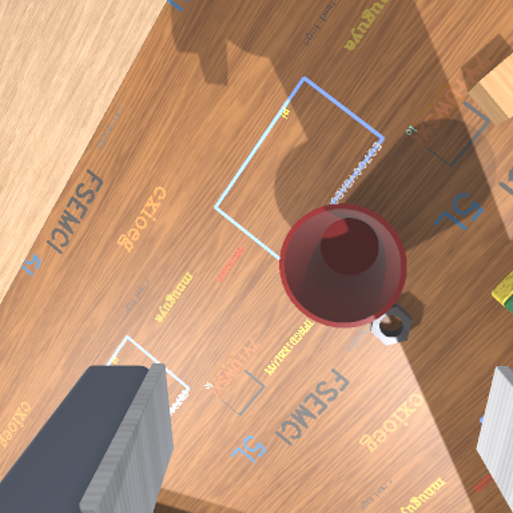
[request] Which way is the cup located at x=342, y=265 from the gripper, left or right?
[reply] Right
[request] The nut located at x=396, y=333: how far in front of the fingers, along the direction the hand points? No need to be exact.
[reply] About 184 mm
[request] Would a 82 mm advance of the TCP along its approach vector fall short of the block located at x=510, y=86? (yes/no)
[reply] Yes
[request] Q: Based on the wrist camera image, which vertical direction must the end effector shift to point directly at the block located at x=510, y=86?
[reply] Up
